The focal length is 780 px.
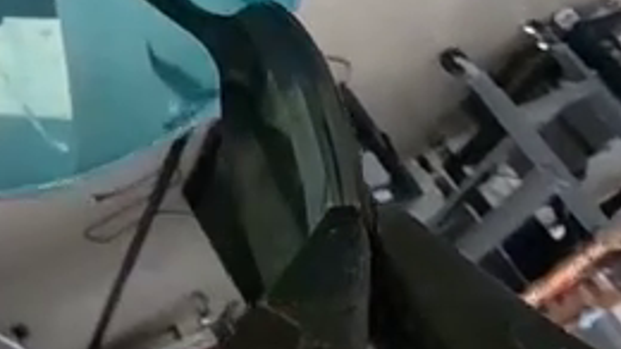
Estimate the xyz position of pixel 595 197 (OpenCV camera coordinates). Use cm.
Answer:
(121.1, 9.1, 333.8)

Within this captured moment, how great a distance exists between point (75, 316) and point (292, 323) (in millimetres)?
3404

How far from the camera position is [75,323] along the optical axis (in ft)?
11.03

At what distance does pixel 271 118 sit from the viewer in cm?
13.1

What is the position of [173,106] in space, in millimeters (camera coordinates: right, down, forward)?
(-34, -17, 190)

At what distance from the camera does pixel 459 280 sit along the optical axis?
8.2 centimetres

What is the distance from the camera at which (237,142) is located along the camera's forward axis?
0.14 m

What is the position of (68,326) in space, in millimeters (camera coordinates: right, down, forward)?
(-1029, 636, 3337)

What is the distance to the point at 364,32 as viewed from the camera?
2580 mm

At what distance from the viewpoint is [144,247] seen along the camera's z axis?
3.07 m

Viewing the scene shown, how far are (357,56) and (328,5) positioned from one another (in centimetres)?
43.4

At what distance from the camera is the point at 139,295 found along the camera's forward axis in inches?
137.78

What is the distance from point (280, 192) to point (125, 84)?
74mm

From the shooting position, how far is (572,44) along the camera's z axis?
3.60m

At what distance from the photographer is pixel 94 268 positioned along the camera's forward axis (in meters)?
2.98
